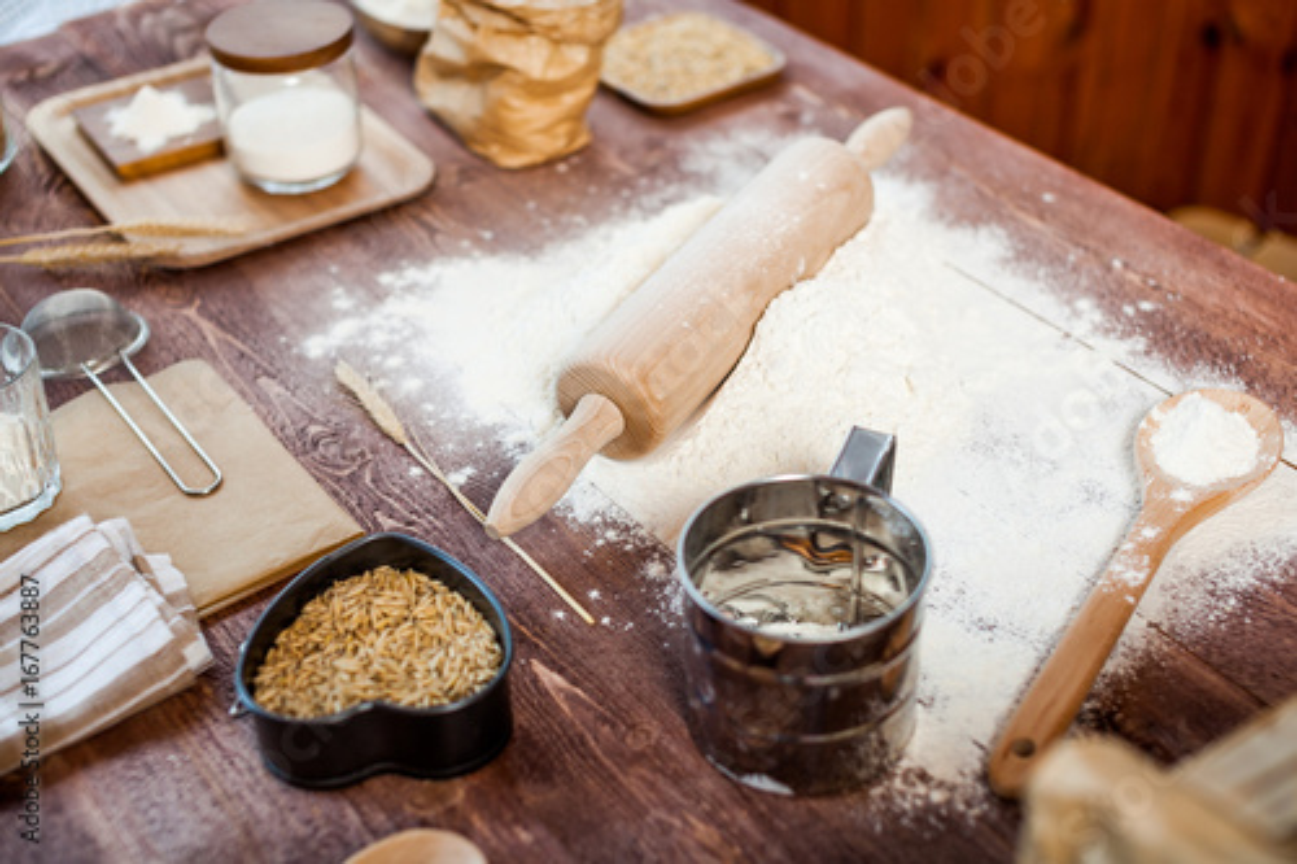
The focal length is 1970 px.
### Report the depth value at the rolling pin. Use centimetres. Round it. Format: JSON
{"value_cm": 107}

### does the wooden tray seen at 219,177 sit closer to the lens than the black heart-shaped bowl seen at 380,722 does
Format: JSON
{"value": false}

### Which is closest to the camera between the metal strainer and the wooden spoon seen at 1124,582? Format: JSON
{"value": "wooden spoon"}

### Quick one: depth of the point at 107,203 (centimetres)? Round it. Format: JSON
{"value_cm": 129}

### Let me know whether the point at 737,463 is farther from the camera than 200 cm. Format: JSON
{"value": false}

### Who's farther from the camera here, the point at 634,86 or the point at 473,297? Format: JSON
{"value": "point at 634,86"}

### If I drew a straight line from the metal strainer seen at 97,351 to the wooden tray seen at 219,177, how long would it be (centimetres)? Round it. Format: JSON
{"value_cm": 22}

